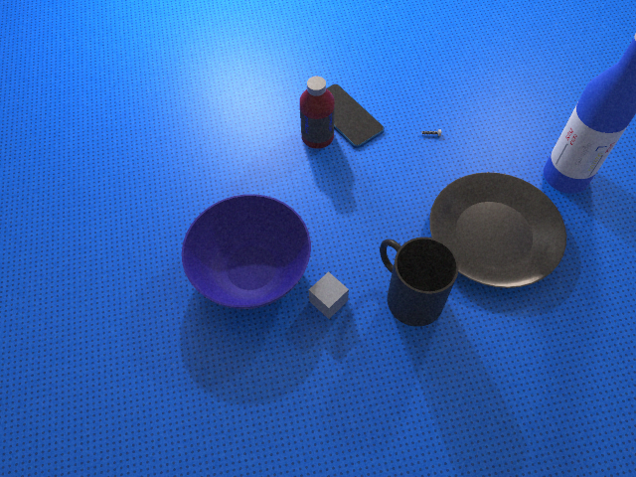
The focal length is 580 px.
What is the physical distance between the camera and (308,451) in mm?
759

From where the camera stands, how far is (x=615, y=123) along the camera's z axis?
809 mm

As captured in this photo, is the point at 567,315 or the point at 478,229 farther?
the point at 478,229

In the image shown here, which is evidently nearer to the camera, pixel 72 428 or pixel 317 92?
pixel 72 428

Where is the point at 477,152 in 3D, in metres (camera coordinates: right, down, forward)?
(0.273, -0.147, 1.001)

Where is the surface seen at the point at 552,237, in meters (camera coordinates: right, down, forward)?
(0.360, -0.002, 0.898)

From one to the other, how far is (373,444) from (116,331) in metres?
0.40

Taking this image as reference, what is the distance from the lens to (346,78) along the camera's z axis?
3.588 feet

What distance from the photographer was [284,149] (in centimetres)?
101.0

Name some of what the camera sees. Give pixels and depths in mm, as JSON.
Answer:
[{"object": "cube", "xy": [328, 295], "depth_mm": 826}, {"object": "mug", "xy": [421, 273], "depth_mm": 873}, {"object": "phone", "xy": [353, 118], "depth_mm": 1032}, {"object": "bottle", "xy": [317, 114], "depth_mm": 936}]

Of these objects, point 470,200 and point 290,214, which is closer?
point 290,214

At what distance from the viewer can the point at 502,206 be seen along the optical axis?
0.94m

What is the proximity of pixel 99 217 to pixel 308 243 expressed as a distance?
14.12 inches

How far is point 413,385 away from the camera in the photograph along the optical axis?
31.54 inches

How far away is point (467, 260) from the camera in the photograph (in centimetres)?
88.7

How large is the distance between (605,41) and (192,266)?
900 millimetres

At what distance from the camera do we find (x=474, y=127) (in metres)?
1.03

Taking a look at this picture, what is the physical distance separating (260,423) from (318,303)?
182 mm
